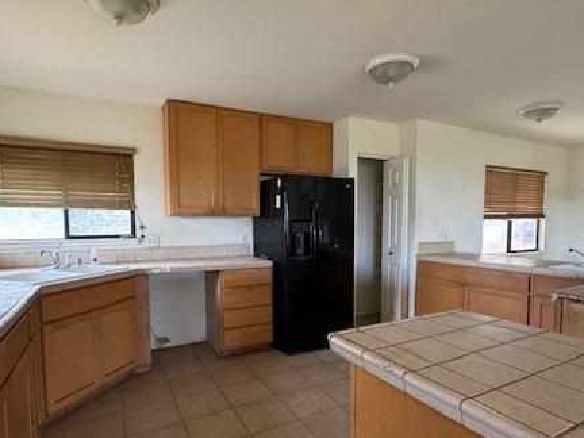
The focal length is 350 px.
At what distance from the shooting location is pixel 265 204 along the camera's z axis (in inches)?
137

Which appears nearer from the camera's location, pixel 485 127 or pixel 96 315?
pixel 96 315

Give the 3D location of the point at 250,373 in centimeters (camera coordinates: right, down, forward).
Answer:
(-33, 126, 275)

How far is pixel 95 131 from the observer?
3124mm

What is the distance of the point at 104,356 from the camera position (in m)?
2.37

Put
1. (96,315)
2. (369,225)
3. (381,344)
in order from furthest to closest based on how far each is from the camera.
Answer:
(369,225), (96,315), (381,344)

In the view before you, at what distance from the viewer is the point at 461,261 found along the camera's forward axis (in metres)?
3.25

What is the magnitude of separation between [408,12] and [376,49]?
0.38m

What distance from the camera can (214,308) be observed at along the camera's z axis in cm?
322

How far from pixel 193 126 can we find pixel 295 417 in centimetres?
250

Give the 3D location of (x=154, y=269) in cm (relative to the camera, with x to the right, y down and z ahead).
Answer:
(-110, 42, 279)

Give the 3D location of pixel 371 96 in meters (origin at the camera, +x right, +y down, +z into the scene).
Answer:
(0.67, -1.03, 3.11)

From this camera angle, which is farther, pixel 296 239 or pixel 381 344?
pixel 296 239

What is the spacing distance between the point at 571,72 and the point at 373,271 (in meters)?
2.90

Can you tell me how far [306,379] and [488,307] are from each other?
68.4 inches

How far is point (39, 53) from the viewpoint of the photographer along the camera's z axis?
2.32 m

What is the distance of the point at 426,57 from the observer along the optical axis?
241 cm

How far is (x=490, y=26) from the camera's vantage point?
2.04m

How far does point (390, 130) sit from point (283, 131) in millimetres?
1209

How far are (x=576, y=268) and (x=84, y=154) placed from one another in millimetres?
4079

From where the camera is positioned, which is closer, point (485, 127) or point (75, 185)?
point (75, 185)

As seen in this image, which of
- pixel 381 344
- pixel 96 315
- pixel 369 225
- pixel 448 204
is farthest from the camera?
pixel 369 225

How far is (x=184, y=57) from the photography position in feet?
7.80
